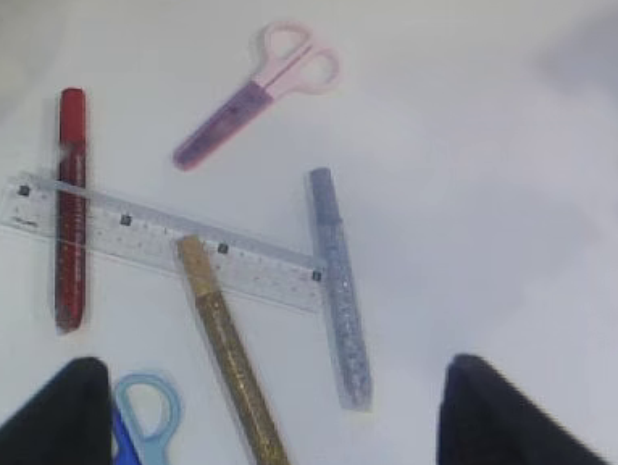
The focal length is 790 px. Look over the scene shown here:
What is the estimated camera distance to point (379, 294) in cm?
42.2

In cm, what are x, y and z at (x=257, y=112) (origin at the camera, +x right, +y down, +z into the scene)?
(-2.9, -6.7, 44.1)

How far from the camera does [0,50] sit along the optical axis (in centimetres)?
41.6

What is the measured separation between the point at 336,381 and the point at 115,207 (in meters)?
0.140

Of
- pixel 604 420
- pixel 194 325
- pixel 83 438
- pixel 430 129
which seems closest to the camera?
pixel 83 438

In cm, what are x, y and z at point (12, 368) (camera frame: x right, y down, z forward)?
(-13.5, 6.2, 35.8)

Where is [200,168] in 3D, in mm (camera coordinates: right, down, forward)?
(-58, -34, 421)

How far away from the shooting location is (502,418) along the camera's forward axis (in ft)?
0.324

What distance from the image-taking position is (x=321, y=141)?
448 millimetres

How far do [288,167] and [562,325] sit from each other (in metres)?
0.172

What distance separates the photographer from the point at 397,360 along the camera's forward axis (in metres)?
0.410

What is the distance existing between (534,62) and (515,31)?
0.024m

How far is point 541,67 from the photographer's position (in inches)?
20.11

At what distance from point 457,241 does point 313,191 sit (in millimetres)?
86

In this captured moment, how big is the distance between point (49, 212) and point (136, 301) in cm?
6.2

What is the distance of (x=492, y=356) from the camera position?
0.426 m

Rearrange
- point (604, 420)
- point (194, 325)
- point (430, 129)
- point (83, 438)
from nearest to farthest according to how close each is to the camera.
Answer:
1. point (83, 438)
2. point (194, 325)
3. point (604, 420)
4. point (430, 129)

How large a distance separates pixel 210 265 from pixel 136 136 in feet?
0.271

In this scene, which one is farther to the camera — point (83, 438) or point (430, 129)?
point (430, 129)

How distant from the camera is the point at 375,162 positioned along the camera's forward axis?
0.452 meters

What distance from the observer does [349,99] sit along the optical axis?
0.463m

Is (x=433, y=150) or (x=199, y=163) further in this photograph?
(x=433, y=150)

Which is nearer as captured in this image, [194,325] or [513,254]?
[194,325]
